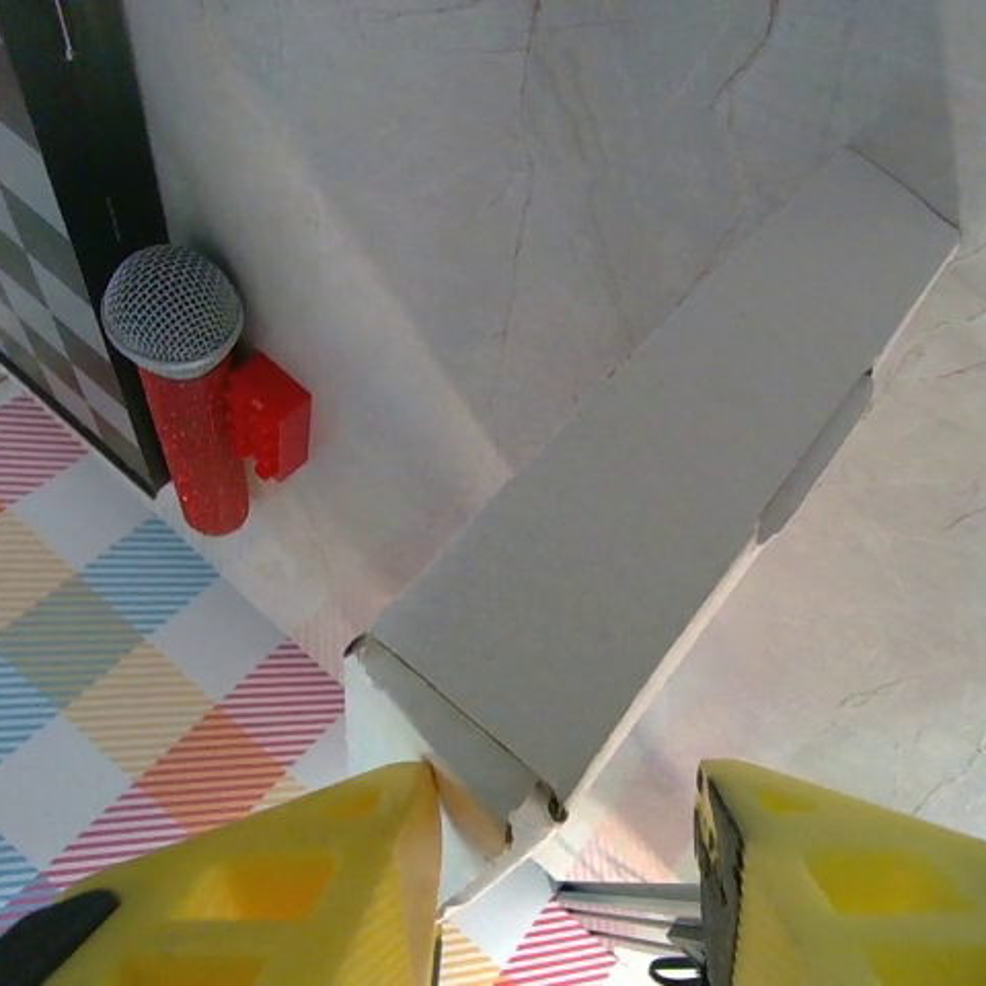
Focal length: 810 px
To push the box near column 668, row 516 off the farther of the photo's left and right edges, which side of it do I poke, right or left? right
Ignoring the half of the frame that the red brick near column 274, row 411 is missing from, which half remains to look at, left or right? left
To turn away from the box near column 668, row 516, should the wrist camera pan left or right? left
